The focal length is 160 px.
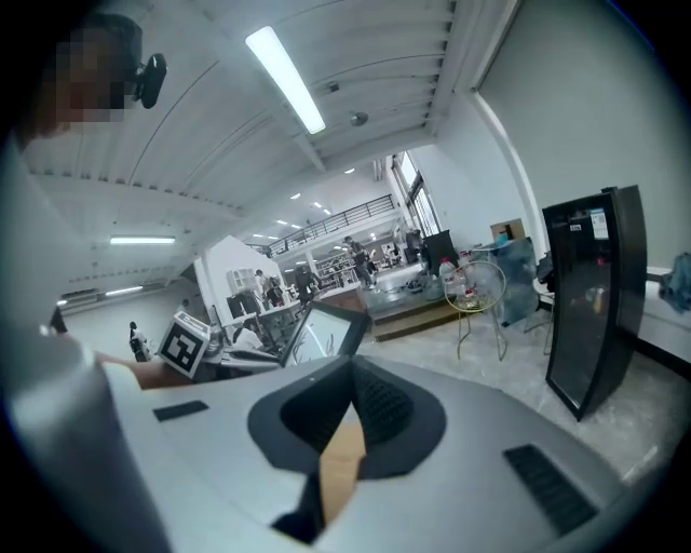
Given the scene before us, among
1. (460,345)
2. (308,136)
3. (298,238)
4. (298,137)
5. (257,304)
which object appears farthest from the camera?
(298,238)

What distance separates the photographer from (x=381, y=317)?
2.435 m

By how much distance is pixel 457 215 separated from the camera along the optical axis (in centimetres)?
262.6

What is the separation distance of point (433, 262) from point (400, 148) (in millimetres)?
2113

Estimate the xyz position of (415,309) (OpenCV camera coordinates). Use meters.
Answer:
(0.977, 0.549, 2.287)

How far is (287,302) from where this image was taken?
9.672 feet

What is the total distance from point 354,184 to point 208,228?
4882 millimetres

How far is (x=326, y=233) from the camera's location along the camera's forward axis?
19.040ft

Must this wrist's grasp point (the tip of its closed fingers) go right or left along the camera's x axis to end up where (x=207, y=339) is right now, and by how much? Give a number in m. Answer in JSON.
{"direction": "left", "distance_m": 0.185}

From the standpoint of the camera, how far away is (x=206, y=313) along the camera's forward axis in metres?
3.446

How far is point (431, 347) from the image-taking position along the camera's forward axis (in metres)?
1.548

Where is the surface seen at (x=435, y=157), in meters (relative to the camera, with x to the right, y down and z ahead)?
(1.629, -2.199, 2.467)

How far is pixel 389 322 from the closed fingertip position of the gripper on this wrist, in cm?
244.6

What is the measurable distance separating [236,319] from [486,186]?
5.082m

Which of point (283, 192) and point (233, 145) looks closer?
point (233, 145)

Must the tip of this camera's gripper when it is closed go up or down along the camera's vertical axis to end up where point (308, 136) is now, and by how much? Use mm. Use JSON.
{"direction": "up", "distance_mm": 1939}

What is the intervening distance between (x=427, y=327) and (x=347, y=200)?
5.209 meters

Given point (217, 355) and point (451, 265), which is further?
point (451, 265)

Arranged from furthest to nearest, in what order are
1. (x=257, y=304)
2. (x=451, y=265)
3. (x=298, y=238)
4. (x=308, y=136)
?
(x=298, y=238) → (x=257, y=304) → (x=451, y=265) → (x=308, y=136)

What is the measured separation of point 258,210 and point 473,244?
4.068 metres

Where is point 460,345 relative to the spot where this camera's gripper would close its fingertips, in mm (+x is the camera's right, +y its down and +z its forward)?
(1130, 681, 1265)

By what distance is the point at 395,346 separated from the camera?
185.5cm

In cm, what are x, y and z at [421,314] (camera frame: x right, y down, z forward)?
(104.8, 61.5, 220.5)

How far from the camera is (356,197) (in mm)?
5654

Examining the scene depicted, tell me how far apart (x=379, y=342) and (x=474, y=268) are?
153.9cm

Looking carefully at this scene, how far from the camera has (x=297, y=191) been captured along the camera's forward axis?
2683mm

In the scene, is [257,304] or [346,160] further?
[257,304]
